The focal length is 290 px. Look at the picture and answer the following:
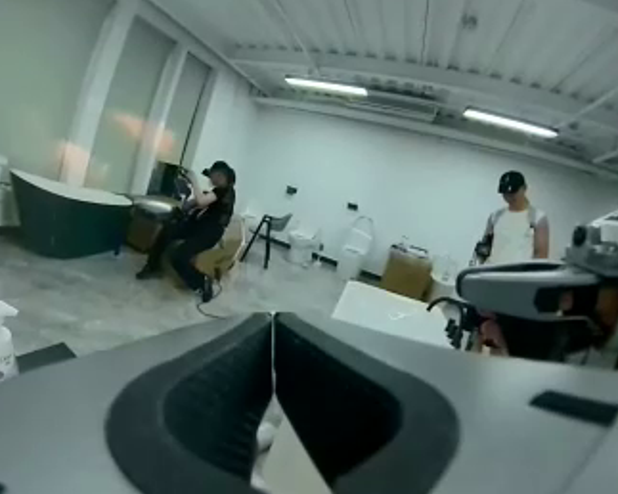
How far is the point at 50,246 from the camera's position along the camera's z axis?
1.895m

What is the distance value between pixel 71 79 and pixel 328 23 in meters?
2.751

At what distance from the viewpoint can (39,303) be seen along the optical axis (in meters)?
1.443

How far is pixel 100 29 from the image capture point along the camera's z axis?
6.256ft

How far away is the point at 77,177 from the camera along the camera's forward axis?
235.8 cm

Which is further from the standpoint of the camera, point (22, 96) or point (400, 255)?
point (400, 255)

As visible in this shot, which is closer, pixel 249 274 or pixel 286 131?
pixel 249 274

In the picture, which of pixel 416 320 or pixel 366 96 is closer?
pixel 416 320

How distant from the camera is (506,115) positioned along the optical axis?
2839mm

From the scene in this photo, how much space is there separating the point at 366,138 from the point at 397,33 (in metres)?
2.185

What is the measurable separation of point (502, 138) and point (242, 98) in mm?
4227

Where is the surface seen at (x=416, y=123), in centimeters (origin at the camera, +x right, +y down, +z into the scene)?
(164.0, -174.9, 392.1)

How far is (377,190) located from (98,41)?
4337 millimetres

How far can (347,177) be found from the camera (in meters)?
4.650

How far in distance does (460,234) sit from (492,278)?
4616mm

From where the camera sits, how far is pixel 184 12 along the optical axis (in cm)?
239.3

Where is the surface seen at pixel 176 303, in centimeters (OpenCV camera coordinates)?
(-104.8, 49.6, 224.0)

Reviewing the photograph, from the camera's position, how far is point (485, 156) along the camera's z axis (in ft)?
13.128

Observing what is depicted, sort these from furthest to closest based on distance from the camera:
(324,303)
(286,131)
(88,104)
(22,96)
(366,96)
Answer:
1. (286,131)
2. (366,96)
3. (324,303)
4. (88,104)
5. (22,96)

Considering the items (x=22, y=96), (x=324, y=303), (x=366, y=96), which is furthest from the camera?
(x=366, y=96)

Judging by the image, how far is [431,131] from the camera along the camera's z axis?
154.72 inches

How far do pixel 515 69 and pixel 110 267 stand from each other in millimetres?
4413

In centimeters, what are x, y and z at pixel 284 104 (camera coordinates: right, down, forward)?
(-38.8, -240.9, 446.4)
